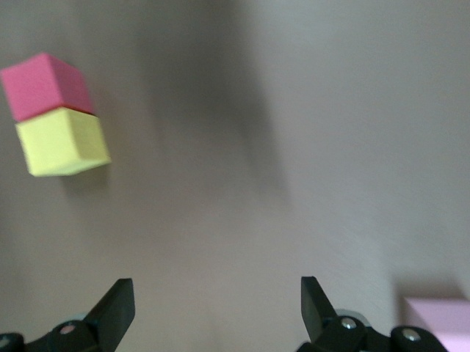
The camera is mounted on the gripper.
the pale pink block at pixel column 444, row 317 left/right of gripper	right
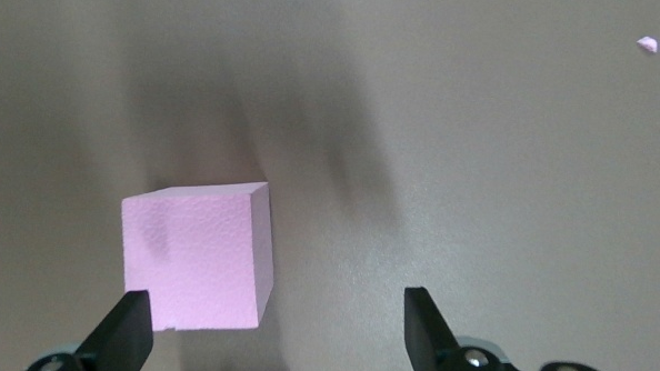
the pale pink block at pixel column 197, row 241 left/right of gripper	left
